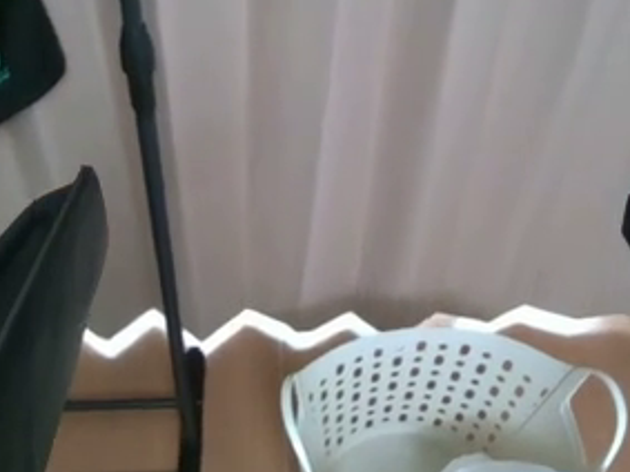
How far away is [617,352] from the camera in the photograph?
158.0 centimetres

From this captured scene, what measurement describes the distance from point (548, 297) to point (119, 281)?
884mm

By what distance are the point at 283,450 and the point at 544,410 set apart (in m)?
0.493

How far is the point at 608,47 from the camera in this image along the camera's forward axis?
1067 mm

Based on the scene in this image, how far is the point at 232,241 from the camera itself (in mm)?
1314

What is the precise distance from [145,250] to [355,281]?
1.342ft

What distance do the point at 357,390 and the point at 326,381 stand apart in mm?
111

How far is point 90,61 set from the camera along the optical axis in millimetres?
1043

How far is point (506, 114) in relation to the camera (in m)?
1.144

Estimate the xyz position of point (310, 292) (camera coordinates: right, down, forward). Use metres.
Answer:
(-0.008, 0.113, 1.428)

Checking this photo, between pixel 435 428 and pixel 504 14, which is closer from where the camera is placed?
pixel 504 14

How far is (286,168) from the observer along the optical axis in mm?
1195

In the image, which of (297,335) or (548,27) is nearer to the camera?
(548,27)

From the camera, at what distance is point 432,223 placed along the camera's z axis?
1309 millimetres

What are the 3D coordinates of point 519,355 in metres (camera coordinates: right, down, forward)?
(0.329, 0.191, 1.152)

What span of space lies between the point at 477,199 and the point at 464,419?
0.395 metres

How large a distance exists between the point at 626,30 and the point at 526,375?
0.551 m

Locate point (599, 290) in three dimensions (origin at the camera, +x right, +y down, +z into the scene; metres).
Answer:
(0.606, 0.116, 1.525)

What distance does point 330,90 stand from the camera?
1076mm

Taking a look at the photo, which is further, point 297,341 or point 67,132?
point 297,341

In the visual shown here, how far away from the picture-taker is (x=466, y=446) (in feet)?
4.374
